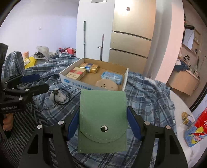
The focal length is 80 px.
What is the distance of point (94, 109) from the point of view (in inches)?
4.12

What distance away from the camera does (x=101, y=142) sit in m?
0.084

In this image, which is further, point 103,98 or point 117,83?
point 117,83

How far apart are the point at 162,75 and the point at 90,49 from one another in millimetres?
1474

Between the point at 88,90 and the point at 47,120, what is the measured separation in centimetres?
13.8

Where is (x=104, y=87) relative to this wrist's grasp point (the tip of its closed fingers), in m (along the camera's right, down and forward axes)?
(0.004, -0.032, 0.137)

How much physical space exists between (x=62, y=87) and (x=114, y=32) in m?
0.911

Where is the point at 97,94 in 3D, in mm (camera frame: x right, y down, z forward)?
(-8, 12, 114)

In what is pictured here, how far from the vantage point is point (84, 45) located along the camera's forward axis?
1.550 meters

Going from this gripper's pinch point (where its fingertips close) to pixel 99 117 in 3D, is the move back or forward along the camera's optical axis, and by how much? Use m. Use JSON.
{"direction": "back", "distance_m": 0.028}

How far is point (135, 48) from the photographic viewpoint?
2.769ft

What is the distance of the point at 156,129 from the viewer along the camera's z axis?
2.45 inches

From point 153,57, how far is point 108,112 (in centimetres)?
155.1

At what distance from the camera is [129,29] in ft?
2.389

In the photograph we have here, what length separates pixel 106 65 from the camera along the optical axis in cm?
37.8

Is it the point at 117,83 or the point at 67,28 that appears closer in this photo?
the point at 117,83

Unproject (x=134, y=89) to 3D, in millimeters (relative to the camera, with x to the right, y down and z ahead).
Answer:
(124, 13, 301)

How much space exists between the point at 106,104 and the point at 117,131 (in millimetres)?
41

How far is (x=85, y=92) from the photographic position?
0.112m

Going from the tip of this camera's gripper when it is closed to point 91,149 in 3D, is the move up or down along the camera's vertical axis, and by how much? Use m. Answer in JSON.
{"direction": "down", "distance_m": 0.046}

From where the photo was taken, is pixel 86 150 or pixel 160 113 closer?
pixel 86 150

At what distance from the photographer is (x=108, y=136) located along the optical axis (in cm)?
8.9

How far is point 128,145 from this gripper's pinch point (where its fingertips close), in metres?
0.113

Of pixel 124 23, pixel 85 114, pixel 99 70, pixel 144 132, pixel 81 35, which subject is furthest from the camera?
pixel 81 35

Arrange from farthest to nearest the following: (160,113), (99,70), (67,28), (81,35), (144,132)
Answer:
(67,28)
(81,35)
(99,70)
(160,113)
(144,132)

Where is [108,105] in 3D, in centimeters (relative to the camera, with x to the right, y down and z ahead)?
(0.7, 2.7, 11.0)

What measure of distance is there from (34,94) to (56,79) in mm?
225
